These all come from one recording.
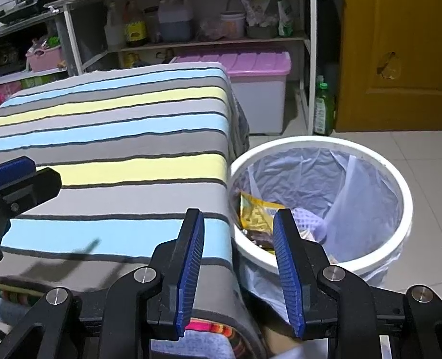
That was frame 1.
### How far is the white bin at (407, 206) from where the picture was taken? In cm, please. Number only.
29.6

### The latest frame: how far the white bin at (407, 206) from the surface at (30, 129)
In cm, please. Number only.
61.2

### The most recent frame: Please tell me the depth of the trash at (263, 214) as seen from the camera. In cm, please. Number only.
39.5

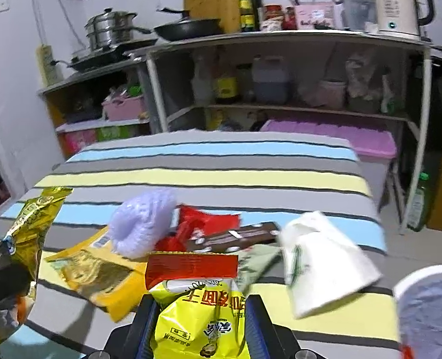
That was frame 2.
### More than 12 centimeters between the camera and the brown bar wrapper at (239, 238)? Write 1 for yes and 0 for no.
1

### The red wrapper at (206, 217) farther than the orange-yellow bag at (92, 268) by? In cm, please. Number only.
5.6

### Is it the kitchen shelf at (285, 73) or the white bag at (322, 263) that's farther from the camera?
kitchen shelf

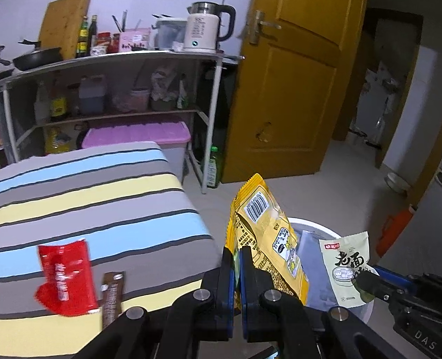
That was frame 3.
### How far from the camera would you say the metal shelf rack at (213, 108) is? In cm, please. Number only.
92.2

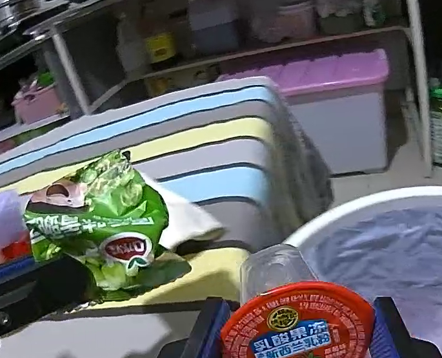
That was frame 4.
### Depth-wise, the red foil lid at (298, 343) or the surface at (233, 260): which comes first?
red foil lid at (298, 343)

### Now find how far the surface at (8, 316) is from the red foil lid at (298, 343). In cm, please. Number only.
9.6

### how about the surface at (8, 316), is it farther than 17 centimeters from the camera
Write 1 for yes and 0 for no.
0

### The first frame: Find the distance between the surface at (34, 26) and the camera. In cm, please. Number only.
114.7

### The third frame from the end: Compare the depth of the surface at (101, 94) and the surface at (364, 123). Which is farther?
surface at (101, 94)

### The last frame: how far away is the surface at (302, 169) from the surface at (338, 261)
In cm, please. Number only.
25.1

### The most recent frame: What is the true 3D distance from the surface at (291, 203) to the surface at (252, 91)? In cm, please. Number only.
16.6

